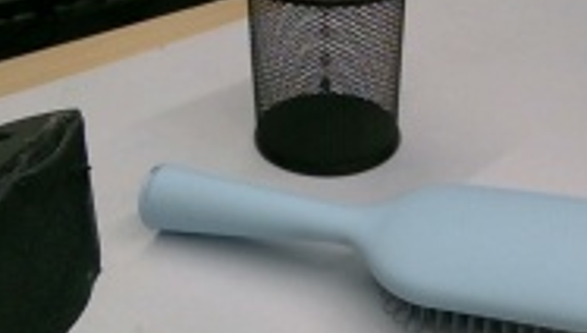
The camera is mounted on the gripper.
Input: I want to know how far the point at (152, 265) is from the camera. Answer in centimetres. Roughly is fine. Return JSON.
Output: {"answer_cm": 31}
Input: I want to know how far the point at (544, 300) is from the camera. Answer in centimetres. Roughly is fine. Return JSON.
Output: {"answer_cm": 23}
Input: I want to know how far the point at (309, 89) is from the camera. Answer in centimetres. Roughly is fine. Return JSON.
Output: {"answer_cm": 34}
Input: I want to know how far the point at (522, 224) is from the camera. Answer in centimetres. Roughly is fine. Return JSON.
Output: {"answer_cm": 26}
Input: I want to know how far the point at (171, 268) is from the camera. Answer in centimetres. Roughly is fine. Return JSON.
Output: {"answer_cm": 31}
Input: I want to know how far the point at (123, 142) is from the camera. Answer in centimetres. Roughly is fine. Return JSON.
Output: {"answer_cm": 40}
